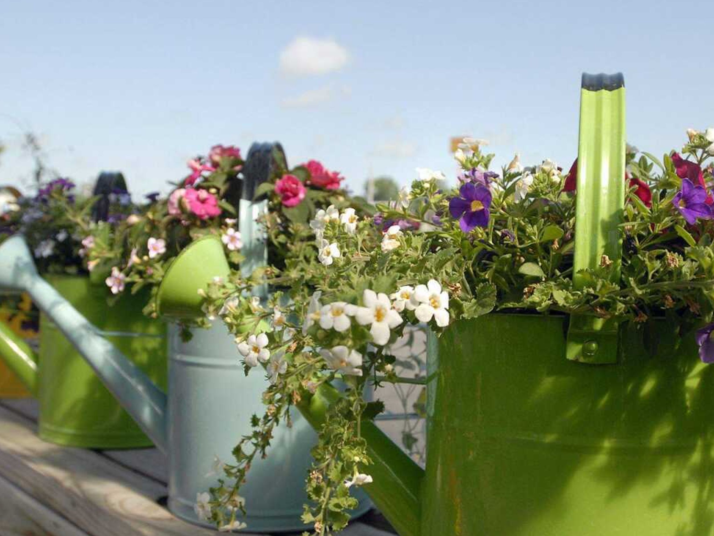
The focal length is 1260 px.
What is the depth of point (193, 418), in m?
0.98
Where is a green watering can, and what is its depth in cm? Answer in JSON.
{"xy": [580, 489], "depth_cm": 70.9}
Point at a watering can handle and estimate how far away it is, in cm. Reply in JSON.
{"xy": [598, 207], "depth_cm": 67.7}
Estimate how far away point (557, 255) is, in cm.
69.5
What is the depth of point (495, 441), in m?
0.72
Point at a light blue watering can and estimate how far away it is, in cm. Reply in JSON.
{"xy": [191, 382], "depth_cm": 97.4}
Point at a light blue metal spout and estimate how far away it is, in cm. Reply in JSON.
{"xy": [80, 335], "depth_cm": 106.8}
